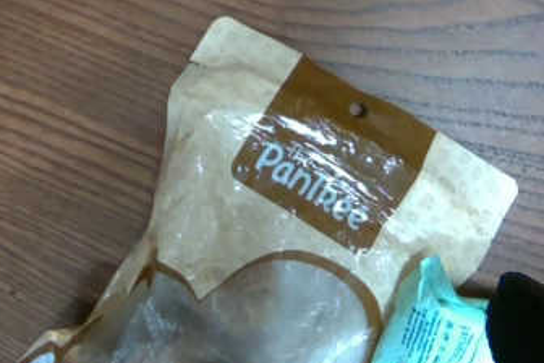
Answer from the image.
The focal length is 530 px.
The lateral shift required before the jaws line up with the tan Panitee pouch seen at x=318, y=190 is 3.6 centimetres right.
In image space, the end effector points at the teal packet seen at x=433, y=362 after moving down.
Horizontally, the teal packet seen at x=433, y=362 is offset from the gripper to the right.
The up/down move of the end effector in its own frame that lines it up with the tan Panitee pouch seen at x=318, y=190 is 5.7 centimetres down.
